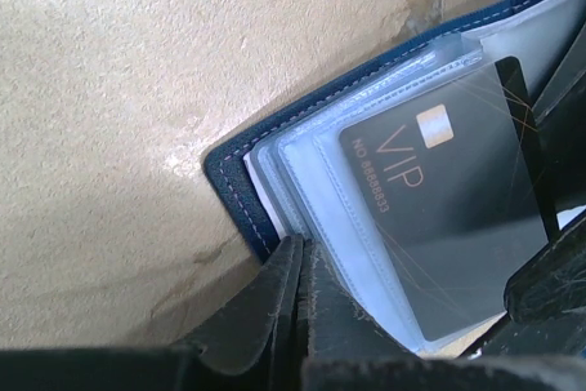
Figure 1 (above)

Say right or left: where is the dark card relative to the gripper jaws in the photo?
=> Right.
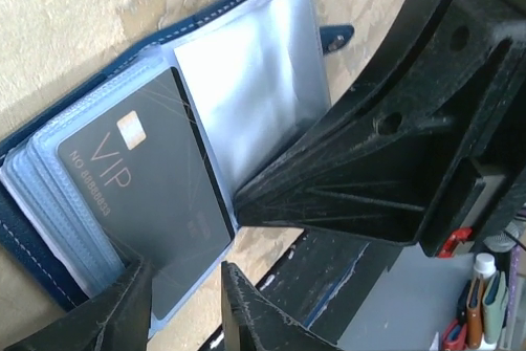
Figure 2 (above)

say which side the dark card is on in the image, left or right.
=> Left.
